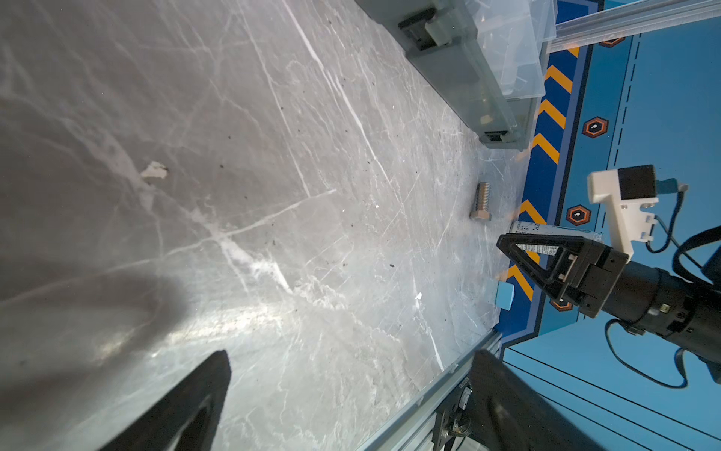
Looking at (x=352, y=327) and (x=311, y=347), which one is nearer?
(x=311, y=347)

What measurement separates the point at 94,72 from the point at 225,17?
1.97 inches

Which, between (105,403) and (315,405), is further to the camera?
(315,405)

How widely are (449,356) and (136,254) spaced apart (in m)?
0.41

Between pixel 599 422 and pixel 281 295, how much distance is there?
0.81 metres

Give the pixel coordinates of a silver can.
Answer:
[551, 229]

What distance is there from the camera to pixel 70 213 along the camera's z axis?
7.9 cm

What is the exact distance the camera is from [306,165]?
0.14 meters

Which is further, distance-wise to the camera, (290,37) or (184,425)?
(290,37)

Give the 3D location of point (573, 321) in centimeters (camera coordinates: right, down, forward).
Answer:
(52.4, 22.2, 59.4)

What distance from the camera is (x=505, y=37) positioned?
211mm

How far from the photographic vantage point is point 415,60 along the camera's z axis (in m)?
0.19

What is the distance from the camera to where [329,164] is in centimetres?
15.2

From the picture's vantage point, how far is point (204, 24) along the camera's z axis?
97 mm

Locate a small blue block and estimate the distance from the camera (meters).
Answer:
(505,295), 0.547 meters

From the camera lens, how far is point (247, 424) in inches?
5.45

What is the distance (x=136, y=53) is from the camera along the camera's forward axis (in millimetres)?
84

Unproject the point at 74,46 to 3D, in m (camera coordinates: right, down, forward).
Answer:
(-0.082, -0.048, 0.074)

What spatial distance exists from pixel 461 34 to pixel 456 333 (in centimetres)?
37.1
